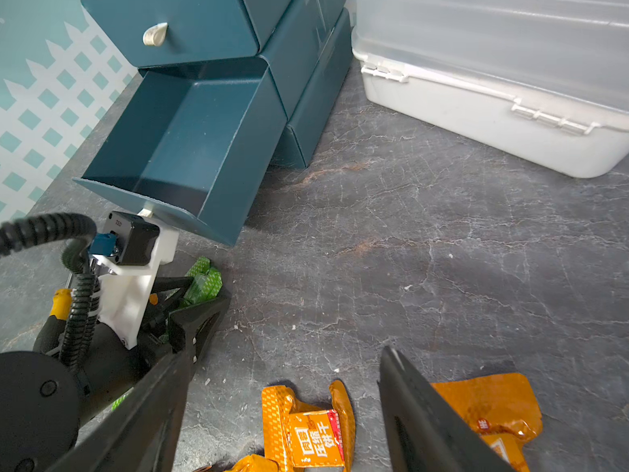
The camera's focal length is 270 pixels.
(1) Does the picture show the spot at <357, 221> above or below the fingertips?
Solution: above
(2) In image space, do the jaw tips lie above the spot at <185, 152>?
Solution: no
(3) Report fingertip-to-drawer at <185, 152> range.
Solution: approx. 29.9 cm
